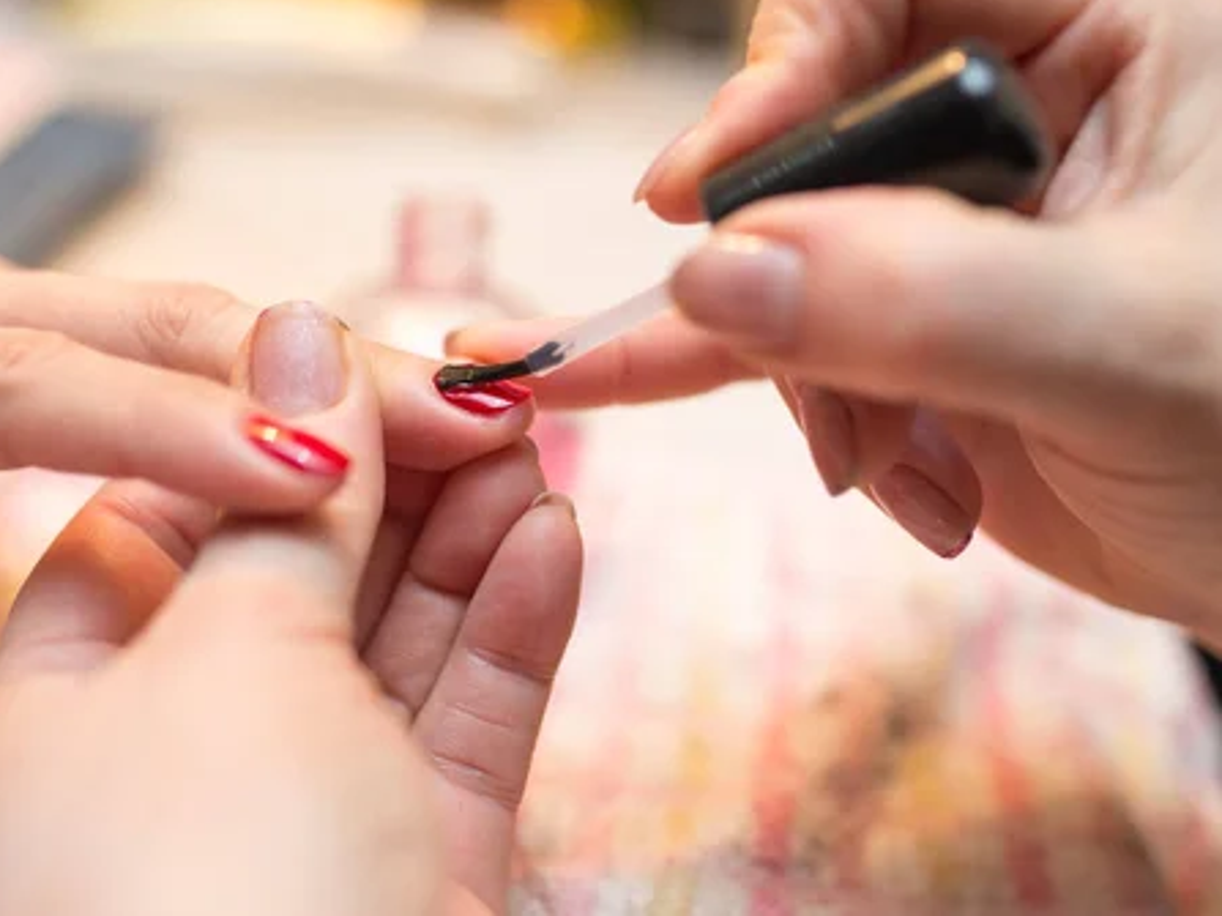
Work out how long the nail polish brush is. -> 7.0cm.
What's the z-distance of the nail polish brush from the camera? -> 27.7cm.
